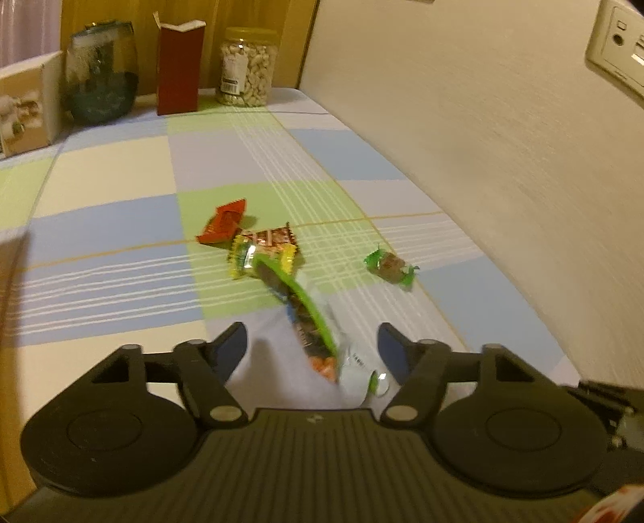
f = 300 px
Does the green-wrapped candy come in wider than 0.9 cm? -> yes
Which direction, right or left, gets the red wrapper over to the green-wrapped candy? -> right
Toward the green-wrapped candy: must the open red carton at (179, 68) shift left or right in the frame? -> right
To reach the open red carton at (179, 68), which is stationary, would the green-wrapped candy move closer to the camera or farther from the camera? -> farther
